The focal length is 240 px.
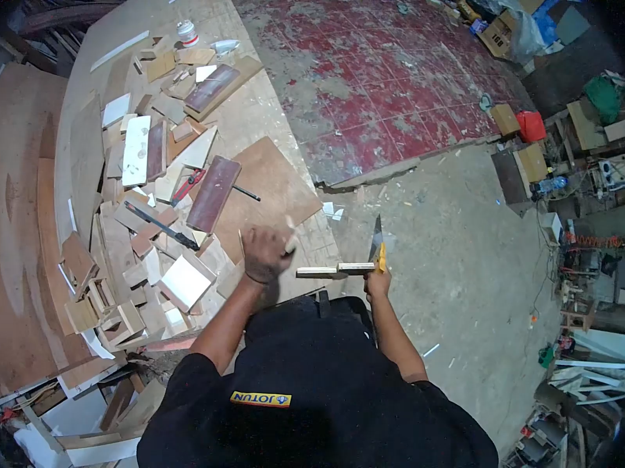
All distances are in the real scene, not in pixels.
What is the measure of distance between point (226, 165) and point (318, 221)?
0.334 meters

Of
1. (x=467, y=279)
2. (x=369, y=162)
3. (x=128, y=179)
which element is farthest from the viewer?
(x=467, y=279)

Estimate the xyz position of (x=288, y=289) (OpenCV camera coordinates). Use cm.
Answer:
(-7.3, 16.8, 71.0)

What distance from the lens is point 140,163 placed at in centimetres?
65.0

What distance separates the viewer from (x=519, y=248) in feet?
5.271

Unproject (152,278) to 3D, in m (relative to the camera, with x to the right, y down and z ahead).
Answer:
(-0.518, 0.142, 0.647)

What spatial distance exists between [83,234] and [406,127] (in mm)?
1816

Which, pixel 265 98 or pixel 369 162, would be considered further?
pixel 369 162

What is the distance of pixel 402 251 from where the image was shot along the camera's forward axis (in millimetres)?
1487

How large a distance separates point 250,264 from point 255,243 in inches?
1.82

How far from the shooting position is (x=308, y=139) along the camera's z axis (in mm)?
1358

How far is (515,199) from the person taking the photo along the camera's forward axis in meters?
1.604

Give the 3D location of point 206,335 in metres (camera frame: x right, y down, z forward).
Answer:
(-0.210, 0.201, 0.415)

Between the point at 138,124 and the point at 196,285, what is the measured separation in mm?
637

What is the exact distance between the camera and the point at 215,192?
2.227 ft

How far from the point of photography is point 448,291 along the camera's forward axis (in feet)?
4.999

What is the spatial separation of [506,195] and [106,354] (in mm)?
2883

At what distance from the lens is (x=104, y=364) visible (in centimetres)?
96.1

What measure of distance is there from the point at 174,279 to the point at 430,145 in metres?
1.621

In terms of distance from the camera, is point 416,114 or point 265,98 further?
point 416,114

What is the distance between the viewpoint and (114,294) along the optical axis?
0.600m

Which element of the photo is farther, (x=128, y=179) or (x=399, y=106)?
(x=399, y=106)

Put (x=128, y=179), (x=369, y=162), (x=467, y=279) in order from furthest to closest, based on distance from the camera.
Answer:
(x=467, y=279) > (x=369, y=162) > (x=128, y=179)
